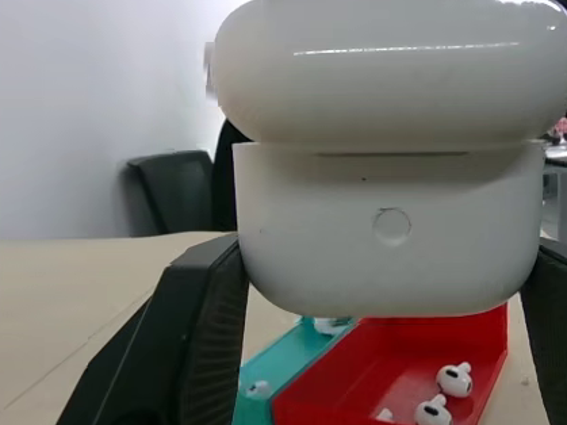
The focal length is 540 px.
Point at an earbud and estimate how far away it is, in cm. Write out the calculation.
Location: (454, 381)
Edge pixels: (436, 380), (471, 380)
Size in the image = 471 - 436 = 35 px
Actual size ≈ 2.1 cm
Depth = focal length × actual size / size in the image = 540 × 2.1 / 35 = 32.4 cm
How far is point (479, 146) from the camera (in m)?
0.078
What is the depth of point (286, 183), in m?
0.085
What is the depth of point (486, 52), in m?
0.070
